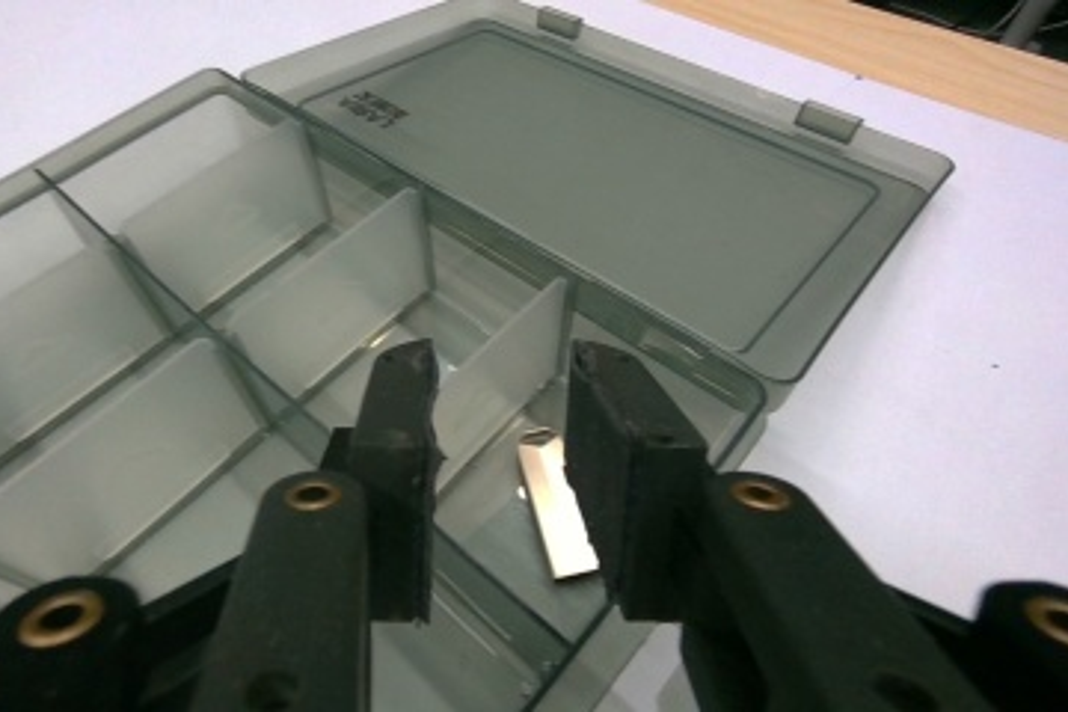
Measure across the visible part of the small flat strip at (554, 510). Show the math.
True size ≈ 3.8 cm
Endpoints: (531, 428), (573, 576)
Apparent size = sqrt((573 - 531)^2 + (576 - 428)^2) = 154 px
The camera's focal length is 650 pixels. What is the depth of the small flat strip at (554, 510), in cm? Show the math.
Depth = focal length * true size / apparent size = 650 * 3.8 / 154 = 16.0 cm
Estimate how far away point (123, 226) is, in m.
0.165
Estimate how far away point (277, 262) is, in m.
0.211
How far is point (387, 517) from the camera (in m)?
0.072
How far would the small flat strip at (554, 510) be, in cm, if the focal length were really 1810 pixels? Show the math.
Depth = focal length * true size / apparent size = 1810 * 3.8 / 154 = 44.7 cm
